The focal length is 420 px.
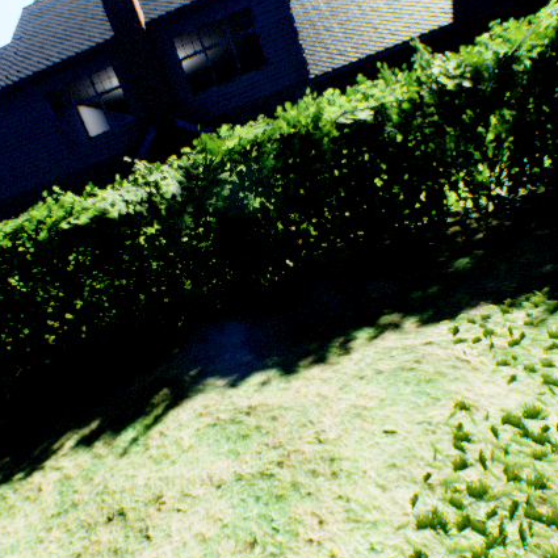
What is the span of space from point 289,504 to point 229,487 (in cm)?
53

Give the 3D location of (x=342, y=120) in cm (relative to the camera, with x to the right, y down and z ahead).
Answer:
(68, -178, 470)

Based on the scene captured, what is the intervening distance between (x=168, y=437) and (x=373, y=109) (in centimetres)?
427

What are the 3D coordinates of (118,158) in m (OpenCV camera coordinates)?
(-5.88, -4.41, 14.62)

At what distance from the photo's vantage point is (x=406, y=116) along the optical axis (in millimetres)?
5209

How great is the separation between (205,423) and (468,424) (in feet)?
6.71

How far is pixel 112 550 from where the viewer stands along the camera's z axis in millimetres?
2871

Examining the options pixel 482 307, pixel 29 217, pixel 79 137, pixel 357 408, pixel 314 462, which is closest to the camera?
pixel 314 462

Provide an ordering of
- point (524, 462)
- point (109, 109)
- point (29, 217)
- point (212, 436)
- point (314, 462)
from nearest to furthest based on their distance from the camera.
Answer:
point (524, 462) → point (314, 462) → point (212, 436) → point (29, 217) → point (109, 109)

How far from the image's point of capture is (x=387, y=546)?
2.22 meters

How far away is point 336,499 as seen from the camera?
8.36 feet

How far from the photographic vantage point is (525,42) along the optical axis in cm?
492

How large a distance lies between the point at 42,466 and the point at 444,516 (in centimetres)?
391

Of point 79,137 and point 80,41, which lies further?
point 79,137

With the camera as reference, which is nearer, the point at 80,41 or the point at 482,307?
the point at 482,307

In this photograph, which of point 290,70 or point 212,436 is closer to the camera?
point 212,436

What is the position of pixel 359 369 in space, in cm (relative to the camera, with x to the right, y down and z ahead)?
(66, 76, 370)

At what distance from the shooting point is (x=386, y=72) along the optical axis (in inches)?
208

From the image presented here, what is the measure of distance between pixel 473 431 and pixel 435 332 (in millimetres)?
1259

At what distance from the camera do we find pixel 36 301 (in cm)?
609

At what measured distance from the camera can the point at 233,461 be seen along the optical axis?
3.14 m

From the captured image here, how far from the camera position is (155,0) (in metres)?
13.7

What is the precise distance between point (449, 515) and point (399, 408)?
2.79 ft
